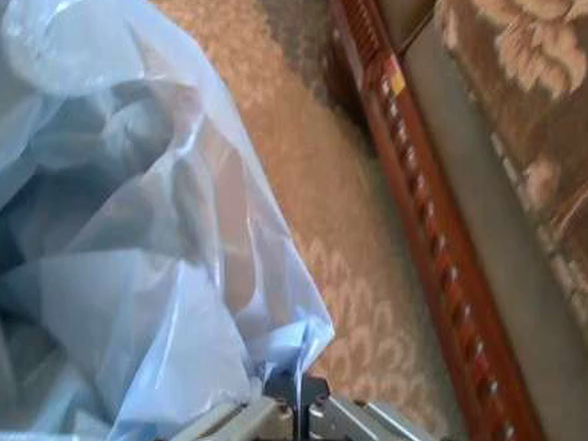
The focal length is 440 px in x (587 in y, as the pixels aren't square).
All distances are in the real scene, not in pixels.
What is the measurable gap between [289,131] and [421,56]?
0.226 m

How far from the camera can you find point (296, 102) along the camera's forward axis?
0.804 metres

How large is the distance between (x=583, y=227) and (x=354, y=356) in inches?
11.84

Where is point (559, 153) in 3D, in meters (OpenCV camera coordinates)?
(0.251, -0.048, 0.432)

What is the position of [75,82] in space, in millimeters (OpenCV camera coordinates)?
(-98, -47, 192)

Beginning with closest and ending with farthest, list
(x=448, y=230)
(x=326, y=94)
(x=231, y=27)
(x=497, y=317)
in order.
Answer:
1. (x=497, y=317)
2. (x=448, y=230)
3. (x=231, y=27)
4. (x=326, y=94)

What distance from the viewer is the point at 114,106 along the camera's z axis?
0.203 meters

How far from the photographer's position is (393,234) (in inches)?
31.39

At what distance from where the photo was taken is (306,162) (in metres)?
0.743

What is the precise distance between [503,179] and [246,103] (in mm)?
388

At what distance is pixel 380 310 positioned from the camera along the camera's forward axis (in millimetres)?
684

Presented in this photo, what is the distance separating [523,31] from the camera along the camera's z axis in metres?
0.475

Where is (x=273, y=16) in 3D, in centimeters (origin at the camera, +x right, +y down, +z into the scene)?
(-4.4, -30.8, 89.3)

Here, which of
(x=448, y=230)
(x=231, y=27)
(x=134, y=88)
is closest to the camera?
(x=134, y=88)

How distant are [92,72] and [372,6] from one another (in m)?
0.660

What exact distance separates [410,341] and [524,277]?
21.0 centimetres

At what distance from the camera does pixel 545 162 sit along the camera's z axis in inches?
17.40

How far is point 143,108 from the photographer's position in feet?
0.684

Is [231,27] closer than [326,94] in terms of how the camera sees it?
Yes

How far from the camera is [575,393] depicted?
18.55 inches

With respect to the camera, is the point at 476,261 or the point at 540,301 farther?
the point at 476,261

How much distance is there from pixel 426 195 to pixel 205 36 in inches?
15.86

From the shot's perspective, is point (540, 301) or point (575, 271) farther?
point (540, 301)
